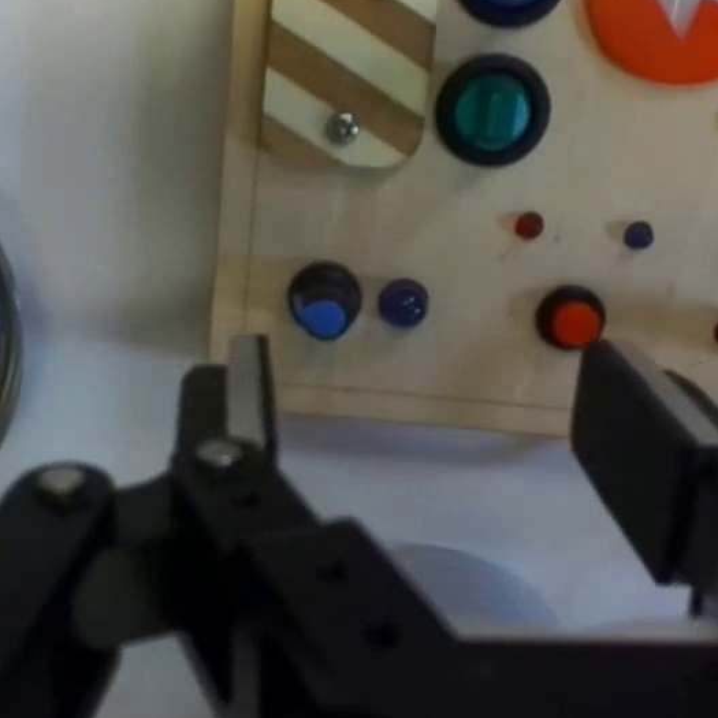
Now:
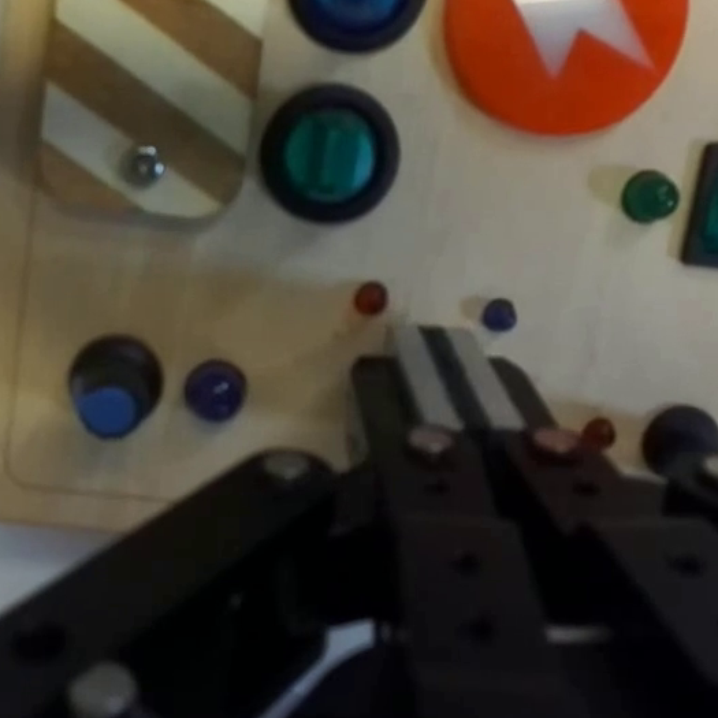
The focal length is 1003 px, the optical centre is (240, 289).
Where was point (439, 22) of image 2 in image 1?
out of view
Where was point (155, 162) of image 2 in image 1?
[351, 125]
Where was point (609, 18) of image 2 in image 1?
out of view
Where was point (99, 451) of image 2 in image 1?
[313, 352]
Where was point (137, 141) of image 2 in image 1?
[338, 110]
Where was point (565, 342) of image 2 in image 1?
[697, 256]
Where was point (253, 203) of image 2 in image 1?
[431, 153]
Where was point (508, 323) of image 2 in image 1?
[646, 241]
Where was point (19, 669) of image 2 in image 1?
on the gripper
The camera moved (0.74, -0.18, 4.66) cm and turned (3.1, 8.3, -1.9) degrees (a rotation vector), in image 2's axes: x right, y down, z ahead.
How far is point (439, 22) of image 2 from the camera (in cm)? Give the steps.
Same point in image 1: out of view, so can't triangulate
Depth by eye ~ 16.2 cm
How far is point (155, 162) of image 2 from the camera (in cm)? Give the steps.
Same point in image 1: (351, 125)
Lens distortion: small
Corrected for the turn = (351, 125) rotated by (-3.1, -8.3, 1.9) degrees = (209, 182)
Parallax in x = 209 - 155 = 54 px
Pixels from centre = 209 - 240 = -31 px
Depth = (focal length * move right - pixels from centre * move ahead) / parallax = (1003 * 0.74 - (-31) * 4.66) / 54 = (742.22 - (-144.46)) / 54 = 886.68 / 54 = 16.4 cm
